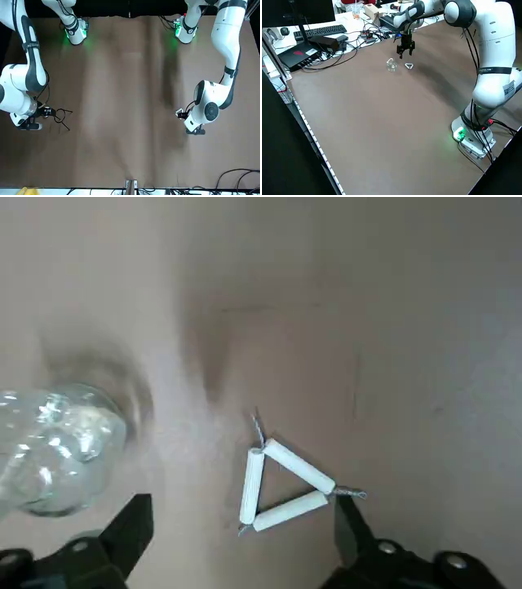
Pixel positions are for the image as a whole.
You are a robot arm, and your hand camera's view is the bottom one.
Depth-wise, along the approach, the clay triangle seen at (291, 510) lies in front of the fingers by 6.7cm.
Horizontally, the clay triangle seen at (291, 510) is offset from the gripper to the right.
